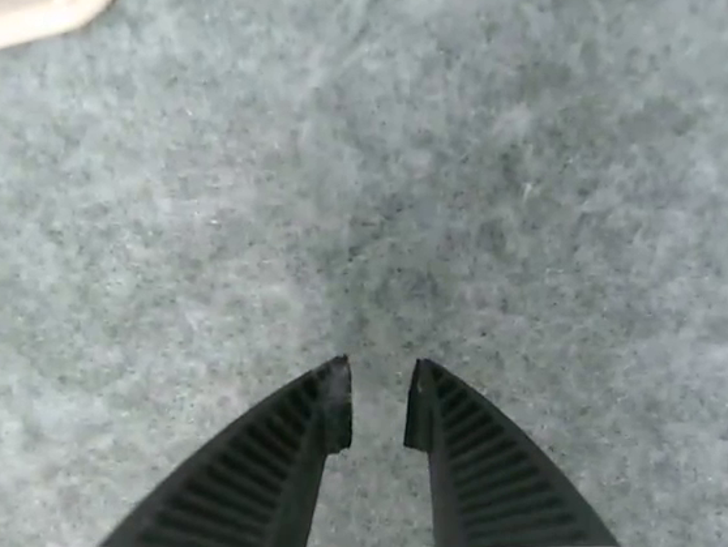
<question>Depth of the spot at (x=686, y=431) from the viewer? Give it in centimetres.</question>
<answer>13.2 centimetres</answer>
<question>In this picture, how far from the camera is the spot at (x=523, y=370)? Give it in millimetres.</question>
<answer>133 millimetres</answer>
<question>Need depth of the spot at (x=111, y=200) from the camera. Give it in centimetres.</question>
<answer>13.8 centimetres</answer>
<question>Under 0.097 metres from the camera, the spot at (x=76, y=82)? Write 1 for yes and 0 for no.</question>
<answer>0</answer>
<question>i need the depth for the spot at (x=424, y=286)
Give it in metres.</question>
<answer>0.133 metres</answer>
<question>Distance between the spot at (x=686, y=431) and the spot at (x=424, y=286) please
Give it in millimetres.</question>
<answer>69 millimetres</answer>
